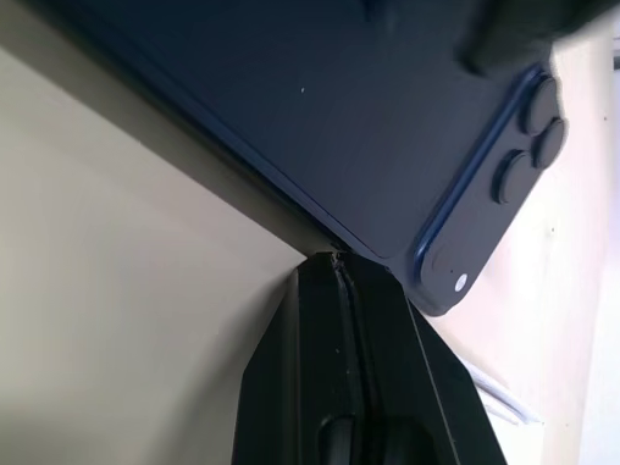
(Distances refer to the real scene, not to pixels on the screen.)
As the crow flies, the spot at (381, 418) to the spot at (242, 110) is 0.047 m.
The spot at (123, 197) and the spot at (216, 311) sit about 0.026 m from each other.
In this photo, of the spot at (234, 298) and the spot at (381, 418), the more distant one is the spot at (234, 298).
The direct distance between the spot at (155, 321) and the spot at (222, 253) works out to 0.016 m.
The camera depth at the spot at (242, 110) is 0.073 m.
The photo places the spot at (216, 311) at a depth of 0.081 m.
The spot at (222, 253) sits 0.080 m from the camera.
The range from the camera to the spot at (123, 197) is 0.067 m.
